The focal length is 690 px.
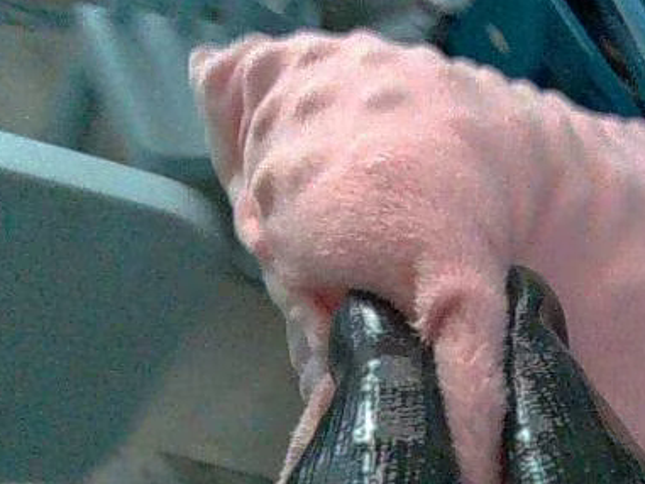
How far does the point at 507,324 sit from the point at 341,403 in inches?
0.82

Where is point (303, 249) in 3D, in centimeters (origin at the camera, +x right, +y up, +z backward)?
(-0.2, -0.1, -9.4)

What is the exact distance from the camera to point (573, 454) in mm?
60

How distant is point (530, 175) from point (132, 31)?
3.243 feet

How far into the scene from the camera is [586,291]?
0.119m

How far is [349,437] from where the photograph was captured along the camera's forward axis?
0.210 feet

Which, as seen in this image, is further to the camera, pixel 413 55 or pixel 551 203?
pixel 413 55

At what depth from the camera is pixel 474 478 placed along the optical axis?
6.4 cm

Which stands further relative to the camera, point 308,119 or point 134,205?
point 134,205

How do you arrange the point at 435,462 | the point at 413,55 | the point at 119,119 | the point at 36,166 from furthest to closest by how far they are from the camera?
the point at 119,119
the point at 36,166
the point at 413,55
the point at 435,462

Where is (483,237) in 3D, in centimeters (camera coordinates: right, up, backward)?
(2.0, 0.1, -8.6)

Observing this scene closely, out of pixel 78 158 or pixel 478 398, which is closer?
pixel 478 398

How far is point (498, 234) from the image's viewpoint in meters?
0.093

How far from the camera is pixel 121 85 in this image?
0.945m

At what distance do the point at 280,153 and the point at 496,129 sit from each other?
38mm

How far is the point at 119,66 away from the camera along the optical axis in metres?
0.961

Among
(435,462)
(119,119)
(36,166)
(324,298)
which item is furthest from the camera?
(119,119)

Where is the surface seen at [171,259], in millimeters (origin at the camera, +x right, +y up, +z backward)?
(-69, -9, -331)

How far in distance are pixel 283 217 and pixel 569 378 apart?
49 millimetres

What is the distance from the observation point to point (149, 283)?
13.31 inches

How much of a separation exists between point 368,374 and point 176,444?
0.967 m

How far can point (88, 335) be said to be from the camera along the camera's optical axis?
0.353 metres

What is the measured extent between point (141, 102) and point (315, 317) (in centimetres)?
88.8
